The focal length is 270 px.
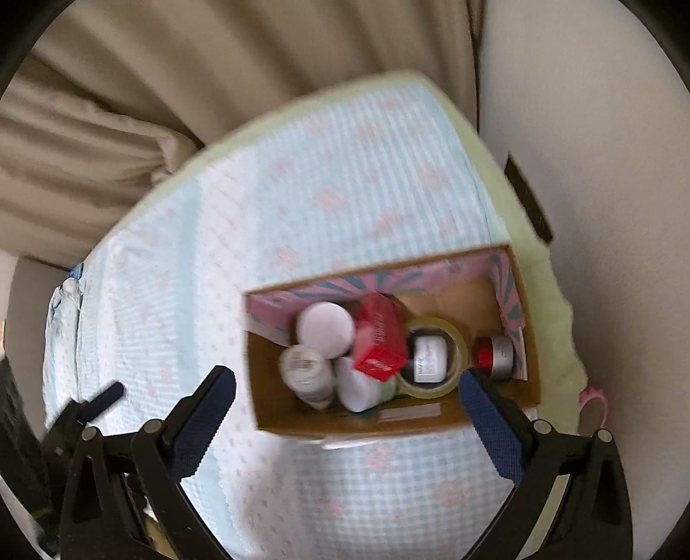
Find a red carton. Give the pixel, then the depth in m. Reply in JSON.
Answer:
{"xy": [380, 340], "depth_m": 0.254}

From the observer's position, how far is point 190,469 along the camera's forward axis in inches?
2.47

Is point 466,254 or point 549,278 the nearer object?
point 466,254

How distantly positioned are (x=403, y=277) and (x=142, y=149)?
812 mm

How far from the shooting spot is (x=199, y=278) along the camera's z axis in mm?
490

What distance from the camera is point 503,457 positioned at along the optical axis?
0.063m

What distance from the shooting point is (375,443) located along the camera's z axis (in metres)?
0.317

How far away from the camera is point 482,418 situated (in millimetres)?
81

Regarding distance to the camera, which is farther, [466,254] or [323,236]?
[323,236]

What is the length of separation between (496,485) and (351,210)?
467mm

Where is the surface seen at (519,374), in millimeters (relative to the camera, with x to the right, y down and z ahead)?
(189, 87, 230)

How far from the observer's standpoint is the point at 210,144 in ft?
2.106

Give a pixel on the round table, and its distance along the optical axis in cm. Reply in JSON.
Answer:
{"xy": [302, 194], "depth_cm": 44.6}

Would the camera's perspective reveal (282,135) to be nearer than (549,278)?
No

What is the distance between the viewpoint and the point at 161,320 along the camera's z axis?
1.670ft

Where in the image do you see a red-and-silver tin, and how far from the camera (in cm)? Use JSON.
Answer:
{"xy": [494, 356], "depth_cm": 25.0}

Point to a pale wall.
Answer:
(604, 172)

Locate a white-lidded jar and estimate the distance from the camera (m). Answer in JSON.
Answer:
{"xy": [326, 330], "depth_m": 0.316}

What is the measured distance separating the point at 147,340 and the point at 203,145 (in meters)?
0.599

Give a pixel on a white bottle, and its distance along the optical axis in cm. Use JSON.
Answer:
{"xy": [302, 371], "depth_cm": 26.2}

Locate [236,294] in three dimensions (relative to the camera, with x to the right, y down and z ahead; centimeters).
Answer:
(-19.1, 0.0, 44.9)

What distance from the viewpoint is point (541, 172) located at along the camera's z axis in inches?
15.97

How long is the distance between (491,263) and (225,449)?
0.519 m
